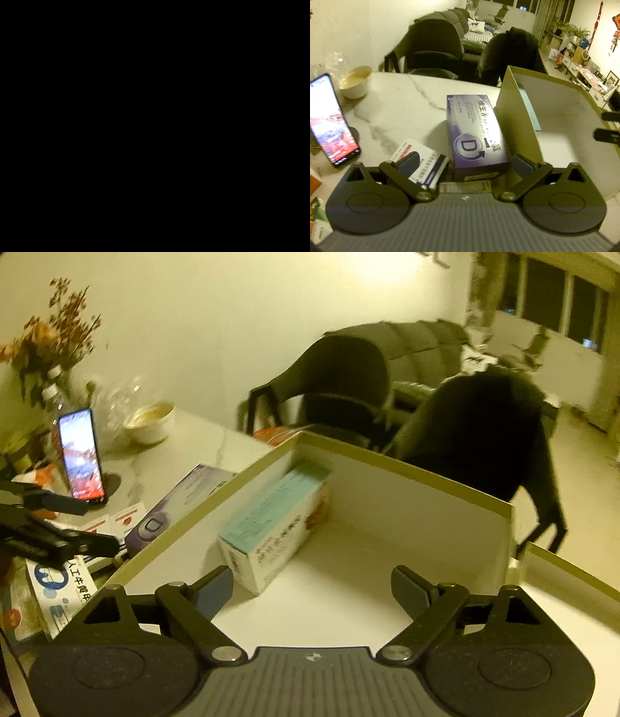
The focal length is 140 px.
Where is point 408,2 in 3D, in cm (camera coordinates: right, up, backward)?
(-45.1, 91.1, -76.7)

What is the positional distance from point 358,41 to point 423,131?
0.642m

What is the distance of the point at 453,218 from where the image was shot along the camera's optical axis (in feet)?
0.149

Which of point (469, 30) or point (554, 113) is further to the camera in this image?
point (469, 30)

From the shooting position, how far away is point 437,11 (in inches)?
55.71

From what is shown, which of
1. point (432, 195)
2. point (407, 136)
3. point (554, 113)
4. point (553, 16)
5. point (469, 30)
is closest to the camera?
point (432, 195)

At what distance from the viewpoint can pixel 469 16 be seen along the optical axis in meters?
2.500

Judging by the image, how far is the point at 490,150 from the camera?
0.200 m

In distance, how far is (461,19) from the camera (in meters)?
2.013

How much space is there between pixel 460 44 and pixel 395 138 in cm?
79.7

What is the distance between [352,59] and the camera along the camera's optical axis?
19.23 inches

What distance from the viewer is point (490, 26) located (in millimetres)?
2553

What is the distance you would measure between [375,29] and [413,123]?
0.716 metres

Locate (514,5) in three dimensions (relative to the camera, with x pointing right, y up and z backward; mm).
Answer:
(1475, 3471, -3117)

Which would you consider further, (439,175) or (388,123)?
(388,123)

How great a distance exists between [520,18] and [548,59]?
64.53 inches

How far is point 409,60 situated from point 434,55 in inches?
8.63

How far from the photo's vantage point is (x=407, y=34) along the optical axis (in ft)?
2.732

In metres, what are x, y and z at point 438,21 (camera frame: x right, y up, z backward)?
(-0.192, 0.679, -0.806)

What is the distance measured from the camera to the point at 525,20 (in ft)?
10.968

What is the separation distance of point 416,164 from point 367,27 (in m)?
0.804

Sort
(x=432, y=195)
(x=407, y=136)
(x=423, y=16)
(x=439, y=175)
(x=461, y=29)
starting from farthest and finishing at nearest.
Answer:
(x=461, y=29)
(x=423, y=16)
(x=407, y=136)
(x=439, y=175)
(x=432, y=195)

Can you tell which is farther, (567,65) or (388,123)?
(567,65)
